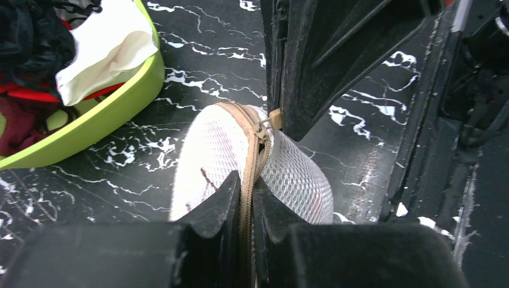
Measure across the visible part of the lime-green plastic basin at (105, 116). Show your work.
Physical size ≈ 20.5 cm
Edges: (20, 167), (164, 72)
Size in pixels = √((164 - 20)² + (167 - 72)²) = 173 px
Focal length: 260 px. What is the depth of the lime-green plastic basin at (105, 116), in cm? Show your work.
Distance = focal length × physical size / size in pixels = 260 × 20.5 / 173 = 30.8 cm
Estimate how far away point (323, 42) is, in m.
0.110
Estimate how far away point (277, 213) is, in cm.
8.7
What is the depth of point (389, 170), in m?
0.301
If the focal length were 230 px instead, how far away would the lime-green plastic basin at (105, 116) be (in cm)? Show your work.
Distance = focal length × physical size / size in pixels = 230 × 20.5 / 173 = 27.3 cm
